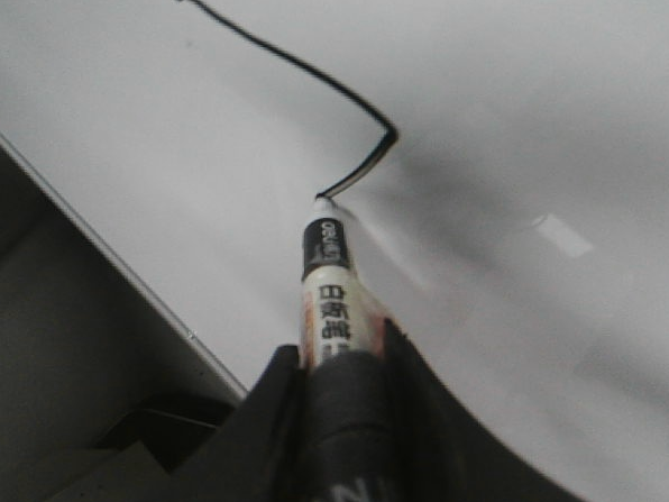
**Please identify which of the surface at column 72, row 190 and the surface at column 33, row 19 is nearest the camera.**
The surface at column 33, row 19.

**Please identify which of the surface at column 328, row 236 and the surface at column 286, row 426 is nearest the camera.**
The surface at column 286, row 426.

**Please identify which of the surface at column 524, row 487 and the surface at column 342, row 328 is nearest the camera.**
The surface at column 524, row 487.

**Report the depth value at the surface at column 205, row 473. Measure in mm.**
71 millimetres.

